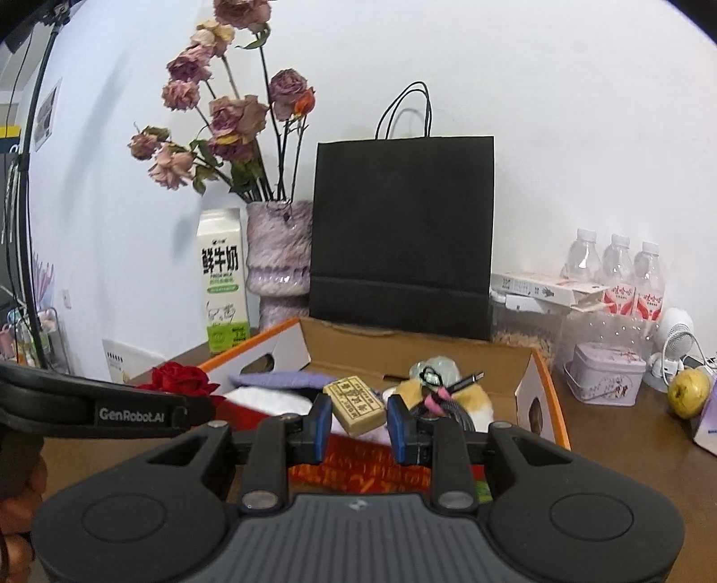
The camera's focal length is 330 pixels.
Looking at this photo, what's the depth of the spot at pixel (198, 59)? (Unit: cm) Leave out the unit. 29.6
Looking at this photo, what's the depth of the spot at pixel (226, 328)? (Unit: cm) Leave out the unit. 50.9
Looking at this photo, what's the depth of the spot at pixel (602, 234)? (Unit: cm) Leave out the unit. 40.9
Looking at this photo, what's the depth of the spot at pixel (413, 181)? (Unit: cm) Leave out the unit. 39.2
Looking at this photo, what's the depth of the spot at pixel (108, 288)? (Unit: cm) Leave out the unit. 88.0
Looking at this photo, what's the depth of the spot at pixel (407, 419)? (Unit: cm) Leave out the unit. 10.8
